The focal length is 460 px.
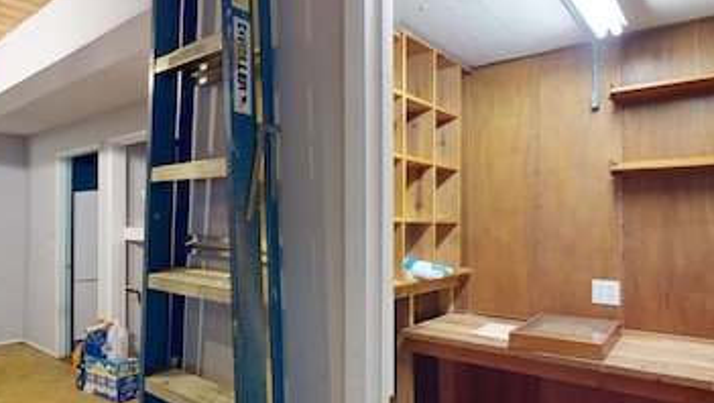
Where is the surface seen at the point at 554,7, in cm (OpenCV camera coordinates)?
(86, -85, 213)

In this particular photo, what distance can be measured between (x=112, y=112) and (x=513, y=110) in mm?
3102

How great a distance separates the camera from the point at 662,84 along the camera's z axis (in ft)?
7.25

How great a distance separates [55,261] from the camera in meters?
4.39

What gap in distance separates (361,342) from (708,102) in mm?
2167

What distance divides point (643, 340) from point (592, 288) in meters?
0.33

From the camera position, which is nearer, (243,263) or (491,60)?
(243,263)

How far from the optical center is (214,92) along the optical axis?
1302 millimetres

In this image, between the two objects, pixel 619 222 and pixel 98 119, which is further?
pixel 98 119

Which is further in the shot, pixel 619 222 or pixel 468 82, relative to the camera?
pixel 468 82

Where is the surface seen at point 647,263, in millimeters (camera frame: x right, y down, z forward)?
(1404, 311, 2318)

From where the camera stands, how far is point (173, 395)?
1.15 meters

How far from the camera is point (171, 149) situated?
51.7 inches

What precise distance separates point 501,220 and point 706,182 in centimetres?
94

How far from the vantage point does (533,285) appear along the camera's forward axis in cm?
260

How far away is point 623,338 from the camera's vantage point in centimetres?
225

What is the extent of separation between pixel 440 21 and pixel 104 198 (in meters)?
3.09

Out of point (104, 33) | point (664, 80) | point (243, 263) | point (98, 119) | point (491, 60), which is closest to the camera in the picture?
point (243, 263)

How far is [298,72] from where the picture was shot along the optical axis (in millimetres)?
1111

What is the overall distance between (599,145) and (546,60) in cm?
55

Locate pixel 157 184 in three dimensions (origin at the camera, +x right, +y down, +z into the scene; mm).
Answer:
(-571, -46, 1275)

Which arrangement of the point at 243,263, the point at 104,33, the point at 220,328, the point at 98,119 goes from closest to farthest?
the point at 243,263 < the point at 220,328 < the point at 104,33 < the point at 98,119

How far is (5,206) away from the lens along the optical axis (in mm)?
4763
